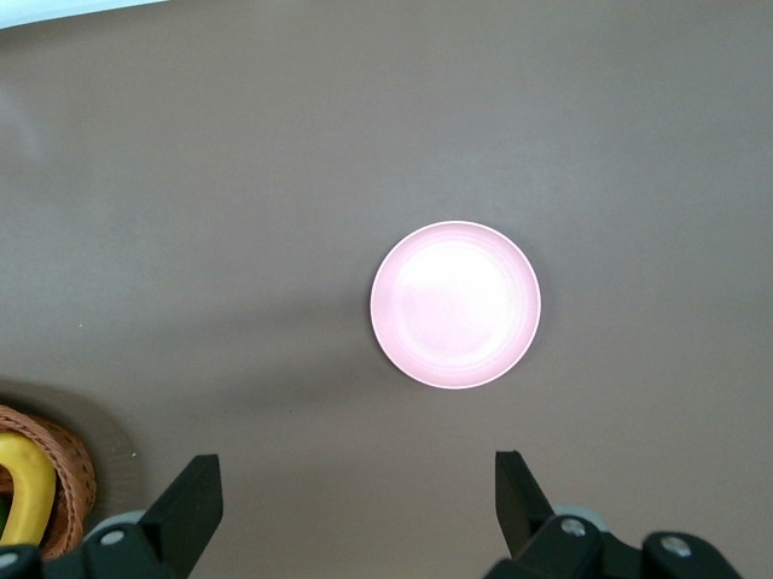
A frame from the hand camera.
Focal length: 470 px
Query: The pink plate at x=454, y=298 sits on which side of the fingers, left or right?
Result: right
Query: Looking down the gripper's axis, how far ahead of the tips is the pink plate (centimetres)? Leave out the unit.
Result: 40.2
